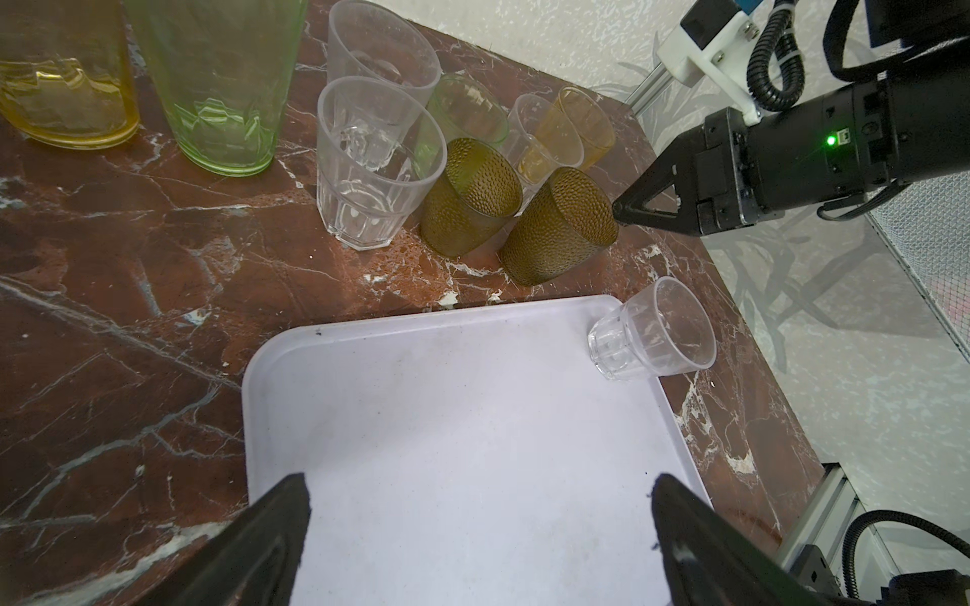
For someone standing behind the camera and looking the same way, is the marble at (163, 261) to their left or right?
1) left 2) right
1

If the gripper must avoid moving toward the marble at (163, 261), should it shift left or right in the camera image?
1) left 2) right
2

